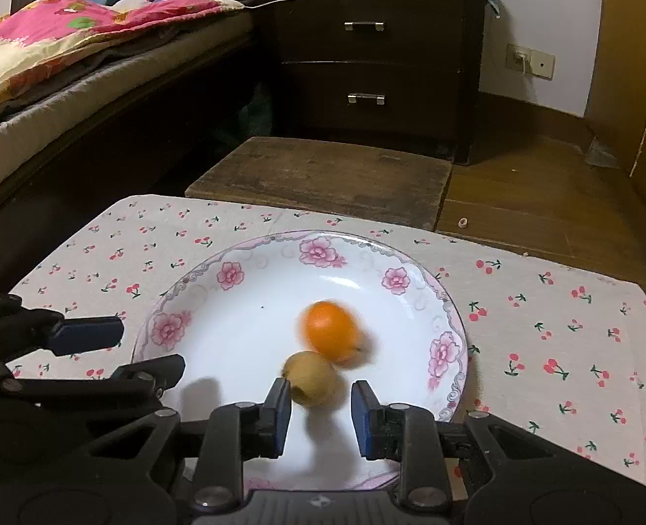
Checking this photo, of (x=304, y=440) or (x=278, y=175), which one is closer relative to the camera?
(x=304, y=440)

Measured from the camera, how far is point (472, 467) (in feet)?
0.235

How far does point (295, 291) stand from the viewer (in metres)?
0.250

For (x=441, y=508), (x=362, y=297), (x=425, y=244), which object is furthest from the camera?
(x=425, y=244)

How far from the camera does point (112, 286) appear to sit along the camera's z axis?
283 millimetres

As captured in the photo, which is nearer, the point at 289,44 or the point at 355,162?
the point at 355,162

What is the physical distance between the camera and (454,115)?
83.1cm

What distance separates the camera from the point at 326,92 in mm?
888

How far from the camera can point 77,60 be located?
0.386 m

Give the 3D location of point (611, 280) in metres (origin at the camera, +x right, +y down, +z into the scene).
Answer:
(0.243, 0.007, 0.237)

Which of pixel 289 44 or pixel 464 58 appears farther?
pixel 289 44

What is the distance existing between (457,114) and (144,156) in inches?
28.30

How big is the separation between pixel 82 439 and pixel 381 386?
5.98 inches

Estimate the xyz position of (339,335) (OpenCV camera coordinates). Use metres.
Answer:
(0.009, 0.039, 0.195)

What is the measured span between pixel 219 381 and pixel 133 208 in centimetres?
28.3

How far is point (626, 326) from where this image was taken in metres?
0.204

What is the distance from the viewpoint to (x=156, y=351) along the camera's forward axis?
19.7 centimetres

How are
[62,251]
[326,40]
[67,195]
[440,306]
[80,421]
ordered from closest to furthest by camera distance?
[80,421] → [440,306] → [62,251] → [67,195] → [326,40]

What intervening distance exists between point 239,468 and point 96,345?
5.90 inches

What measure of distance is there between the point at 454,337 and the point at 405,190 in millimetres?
214

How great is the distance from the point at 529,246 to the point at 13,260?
0.877 meters

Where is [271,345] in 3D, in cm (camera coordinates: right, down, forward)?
(-3.2, 5.1, 22.1)

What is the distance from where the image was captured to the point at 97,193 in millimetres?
464
